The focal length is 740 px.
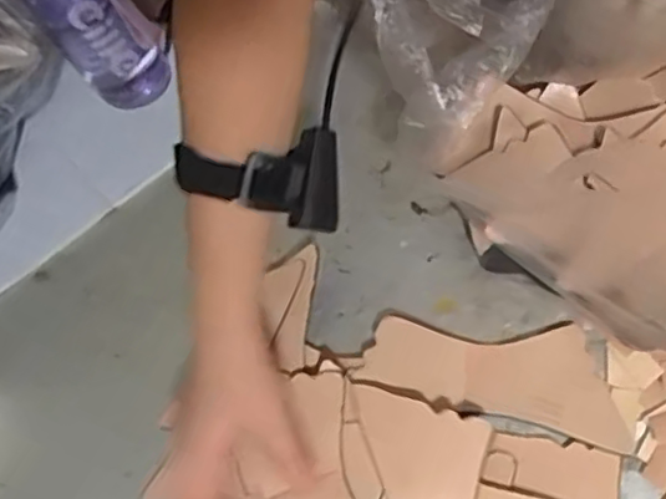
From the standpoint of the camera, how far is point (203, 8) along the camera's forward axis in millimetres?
434

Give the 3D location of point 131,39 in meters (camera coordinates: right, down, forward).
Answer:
(-0.161, -0.179, 0.695)

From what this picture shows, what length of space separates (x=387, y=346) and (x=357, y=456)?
0.290 ft

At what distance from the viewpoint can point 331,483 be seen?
0.555 metres

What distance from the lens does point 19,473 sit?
0.665m

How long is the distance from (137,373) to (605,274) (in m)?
0.404

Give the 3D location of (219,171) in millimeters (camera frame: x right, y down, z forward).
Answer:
(-63, -47, 479)

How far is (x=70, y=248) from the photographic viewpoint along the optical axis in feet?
2.344

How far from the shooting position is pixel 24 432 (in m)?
0.669

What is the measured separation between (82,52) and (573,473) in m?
0.525

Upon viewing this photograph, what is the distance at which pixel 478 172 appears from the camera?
0.561 metres

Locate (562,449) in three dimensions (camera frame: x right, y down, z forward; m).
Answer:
(0.176, 0.156, 0.545)

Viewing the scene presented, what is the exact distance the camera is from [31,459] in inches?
26.28

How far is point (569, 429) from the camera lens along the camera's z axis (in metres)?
0.549

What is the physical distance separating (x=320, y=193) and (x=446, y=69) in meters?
0.124

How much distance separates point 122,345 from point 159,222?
0.110 m

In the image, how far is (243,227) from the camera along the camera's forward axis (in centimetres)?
48.6

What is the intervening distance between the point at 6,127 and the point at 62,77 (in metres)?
0.089
